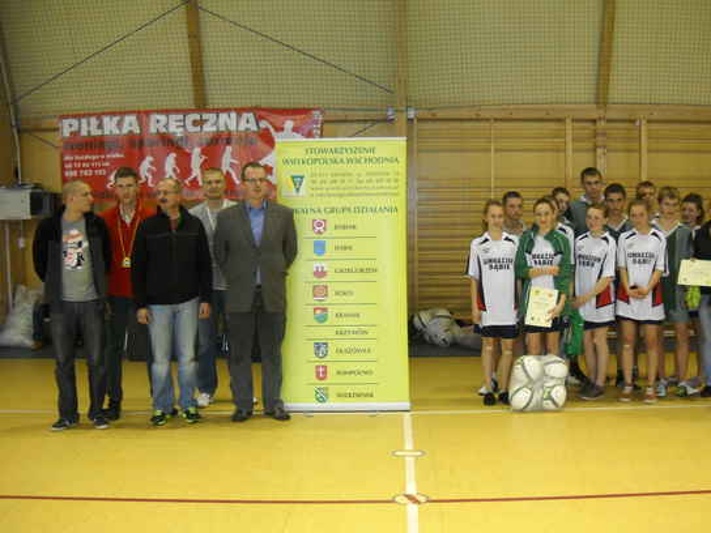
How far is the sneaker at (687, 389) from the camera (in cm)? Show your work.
Opposite edges: (676, 388), (701, 388)
Actual span across the view ≈ 19.7 cm
Apparent span = 701 - 676 = 25 px
Focal length ≈ 870 px
Depth = focal length · actual span / apparent span = 870 · 19.7 / 25 = 685.6 cm
